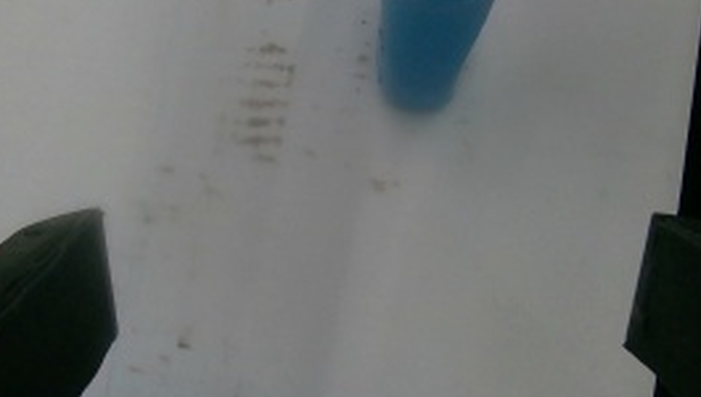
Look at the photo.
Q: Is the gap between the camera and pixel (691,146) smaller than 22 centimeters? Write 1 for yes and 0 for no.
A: 0
